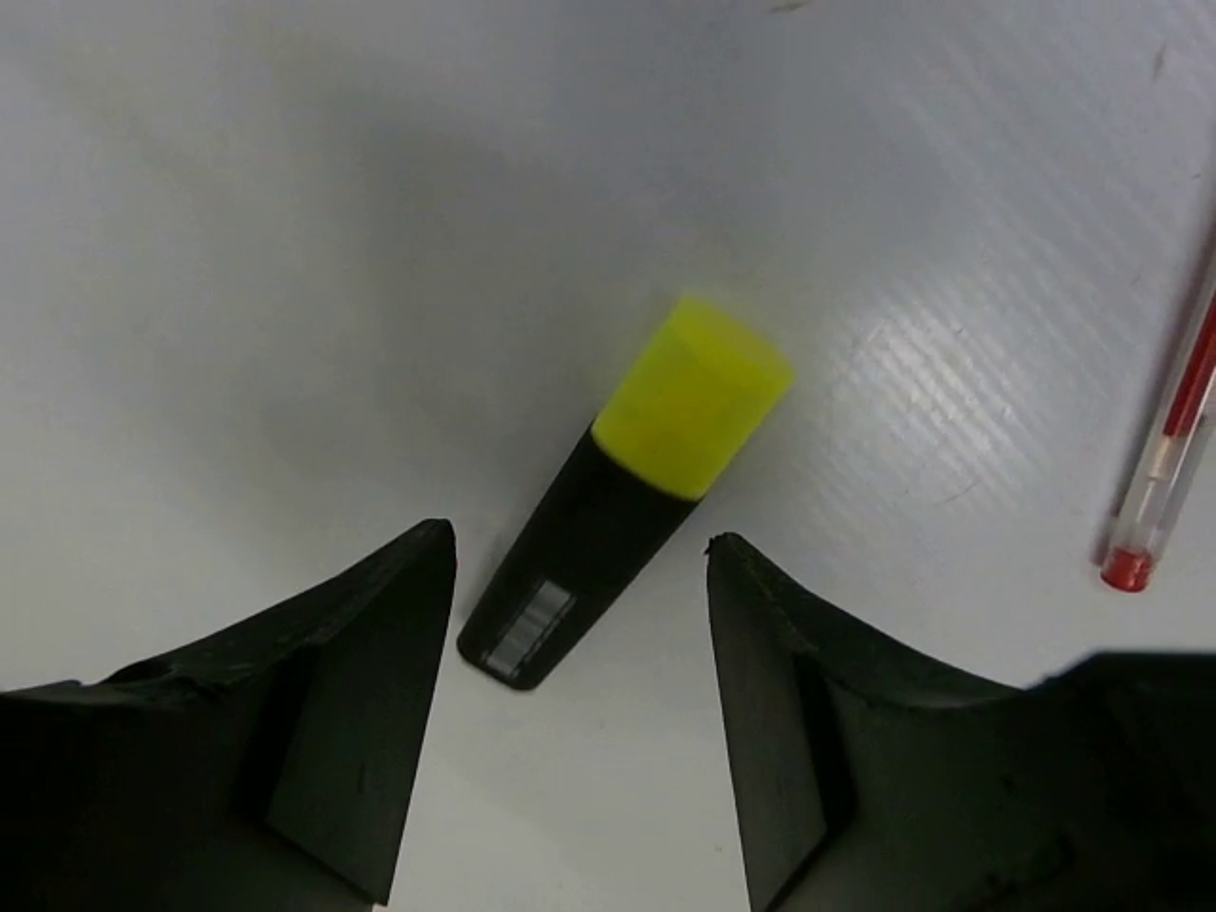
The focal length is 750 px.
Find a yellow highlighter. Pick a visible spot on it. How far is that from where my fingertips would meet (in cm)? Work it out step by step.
Where the fingertips would meet: at (577, 546), depth ≈ 14.9 cm
Yellow highlighter: at (637, 477), depth ≈ 14.9 cm
Forward = object depth - fingertip depth = 14.9 - 14.9 = 0.0 cm
Right of the fingertips ≈ 1.2 cm
Down from the fingertips ≈ -1.4 cm
Straight-line distance = √(forward² + right² + down²) = √(0.0² + 1.2² + (-1.4)²) = 1.8 cm
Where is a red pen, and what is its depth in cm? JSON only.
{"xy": [1159, 477], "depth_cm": 14.5}
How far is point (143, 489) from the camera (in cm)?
19.0
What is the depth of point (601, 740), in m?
0.203
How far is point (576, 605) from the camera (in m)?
0.167
